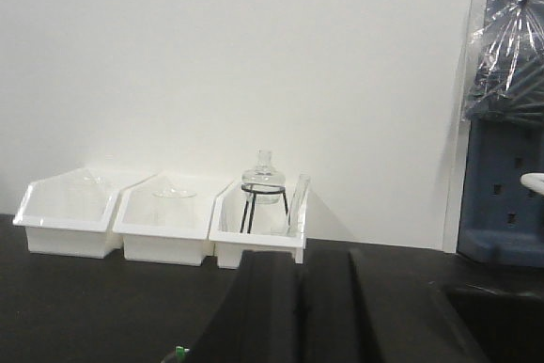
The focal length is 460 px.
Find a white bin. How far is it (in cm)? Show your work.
Position in the image: (163, 228)
Endpoints: (118, 213), (209, 222)
Size in pixels = √((209 − 118)² + (222 − 213)²) = 91 px
Physical size ≈ 15.1 cm
Distance from the camera = focal length × physical size ÷ size in pixels = 460 × 15.1 ÷ 91 = 76.3 cm
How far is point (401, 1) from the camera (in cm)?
90.9
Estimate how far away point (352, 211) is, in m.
0.97
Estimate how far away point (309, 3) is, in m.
0.92
